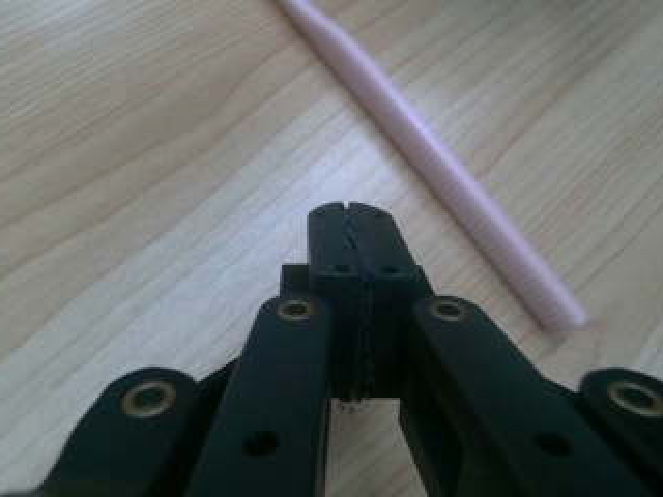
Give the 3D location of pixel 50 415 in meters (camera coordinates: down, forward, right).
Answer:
(0.041, 0.108, -0.069)

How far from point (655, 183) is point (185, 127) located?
0.510ft

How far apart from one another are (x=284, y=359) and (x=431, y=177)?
9.5cm

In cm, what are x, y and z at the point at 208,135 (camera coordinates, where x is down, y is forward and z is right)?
(-3.5, 13.7, -3.8)

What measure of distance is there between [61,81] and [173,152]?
0.142 feet

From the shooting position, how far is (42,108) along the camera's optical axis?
0.133 metres

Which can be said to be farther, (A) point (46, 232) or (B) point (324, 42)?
(B) point (324, 42)

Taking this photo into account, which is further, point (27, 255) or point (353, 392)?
point (27, 255)

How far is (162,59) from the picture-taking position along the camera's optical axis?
0.473 ft

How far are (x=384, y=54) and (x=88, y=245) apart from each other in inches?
4.47

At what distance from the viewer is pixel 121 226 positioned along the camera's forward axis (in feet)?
0.411

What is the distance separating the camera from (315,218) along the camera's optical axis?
0.347 ft

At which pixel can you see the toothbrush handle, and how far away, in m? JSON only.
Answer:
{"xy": [458, 187], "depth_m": 0.140}

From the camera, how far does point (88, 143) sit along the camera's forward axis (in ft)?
0.432

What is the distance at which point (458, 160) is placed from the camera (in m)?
0.145

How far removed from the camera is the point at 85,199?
126 mm

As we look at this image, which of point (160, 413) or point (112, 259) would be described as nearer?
point (160, 413)

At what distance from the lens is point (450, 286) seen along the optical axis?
0.132m
